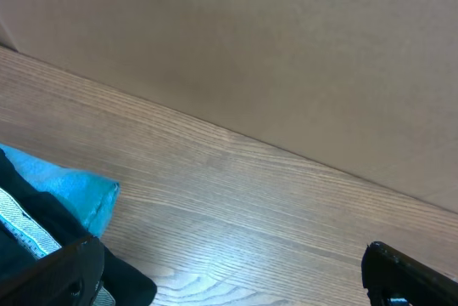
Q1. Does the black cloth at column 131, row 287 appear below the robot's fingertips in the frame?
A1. yes

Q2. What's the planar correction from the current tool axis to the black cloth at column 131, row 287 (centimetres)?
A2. 12.3 to the left, 21.1 down

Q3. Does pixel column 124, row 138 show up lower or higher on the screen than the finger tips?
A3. higher

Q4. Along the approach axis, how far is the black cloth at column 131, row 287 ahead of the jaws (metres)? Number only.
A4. 0.149

